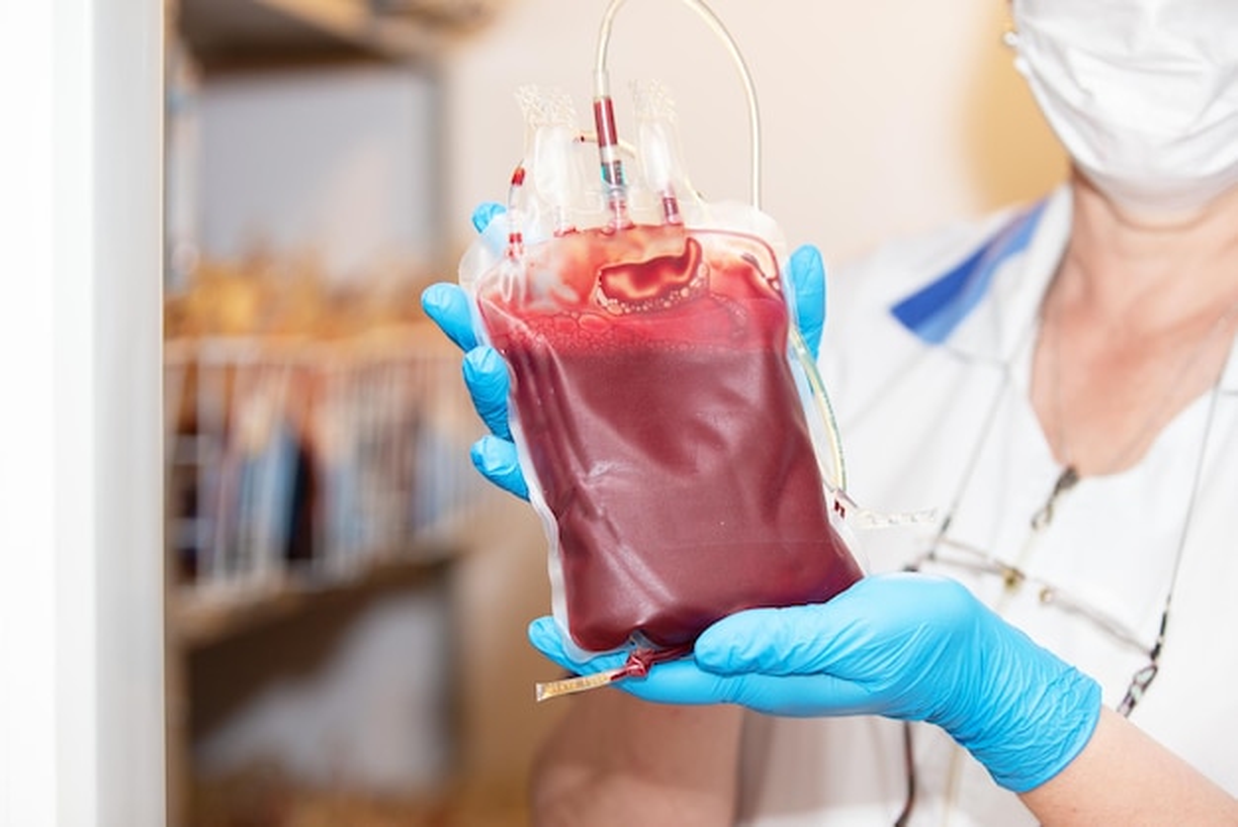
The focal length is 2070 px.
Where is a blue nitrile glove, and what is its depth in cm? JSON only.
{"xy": [884, 669], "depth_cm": 75.1}
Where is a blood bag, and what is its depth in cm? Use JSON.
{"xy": [653, 388], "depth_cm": 72.6}
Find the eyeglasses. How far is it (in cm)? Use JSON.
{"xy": [1061, 602], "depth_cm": 94.7}
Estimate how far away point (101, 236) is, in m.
0.669
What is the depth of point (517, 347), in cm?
74.1
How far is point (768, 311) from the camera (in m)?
0.739
